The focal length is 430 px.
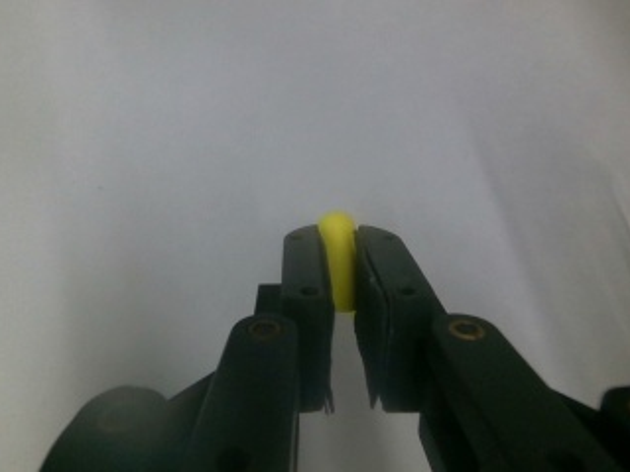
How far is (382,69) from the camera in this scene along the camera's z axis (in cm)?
15.7

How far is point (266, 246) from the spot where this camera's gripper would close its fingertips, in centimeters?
3.3

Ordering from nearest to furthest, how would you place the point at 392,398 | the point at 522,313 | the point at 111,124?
the point at 392,398 < the point at 522,313 < the point at 111,124

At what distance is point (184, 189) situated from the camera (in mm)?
145

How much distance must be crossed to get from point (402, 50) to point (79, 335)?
149mm

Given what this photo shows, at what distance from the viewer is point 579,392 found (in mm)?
125

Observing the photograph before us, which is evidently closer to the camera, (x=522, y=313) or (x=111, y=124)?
(x=522, y=313)

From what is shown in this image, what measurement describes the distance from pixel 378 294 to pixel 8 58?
17.4 centimetres

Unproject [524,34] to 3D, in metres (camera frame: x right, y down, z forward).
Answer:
(0.078, -0.075, 0.161)

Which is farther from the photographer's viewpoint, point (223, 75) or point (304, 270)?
point (223, 75)

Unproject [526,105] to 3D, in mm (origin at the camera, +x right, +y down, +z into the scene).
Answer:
(74, -46, 152)

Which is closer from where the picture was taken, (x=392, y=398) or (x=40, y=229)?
(x=392, y=398)

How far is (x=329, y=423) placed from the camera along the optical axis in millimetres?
124

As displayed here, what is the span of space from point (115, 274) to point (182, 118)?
0.060 metres

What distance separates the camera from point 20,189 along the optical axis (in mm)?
146

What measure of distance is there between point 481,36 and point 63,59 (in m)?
0.159

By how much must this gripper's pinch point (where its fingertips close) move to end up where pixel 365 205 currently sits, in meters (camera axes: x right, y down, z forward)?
(0.011, -0.016, 0.030)

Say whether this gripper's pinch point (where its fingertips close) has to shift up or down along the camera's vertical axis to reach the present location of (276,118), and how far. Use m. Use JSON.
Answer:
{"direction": "up", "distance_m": 0.048}

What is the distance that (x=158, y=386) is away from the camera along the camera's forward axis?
0.127m

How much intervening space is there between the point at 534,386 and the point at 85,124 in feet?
0.524

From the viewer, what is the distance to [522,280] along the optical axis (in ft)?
0.440

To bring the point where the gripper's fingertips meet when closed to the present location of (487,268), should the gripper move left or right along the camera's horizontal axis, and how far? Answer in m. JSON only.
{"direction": "right", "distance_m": 0.049}

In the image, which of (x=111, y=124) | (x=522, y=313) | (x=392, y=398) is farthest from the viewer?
(x=111, y=124)

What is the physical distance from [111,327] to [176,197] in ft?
0.153

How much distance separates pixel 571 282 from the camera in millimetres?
134

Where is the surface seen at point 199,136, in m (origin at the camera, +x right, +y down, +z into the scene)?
(-0.041, -0.035, 0.150)

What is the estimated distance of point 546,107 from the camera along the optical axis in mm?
152
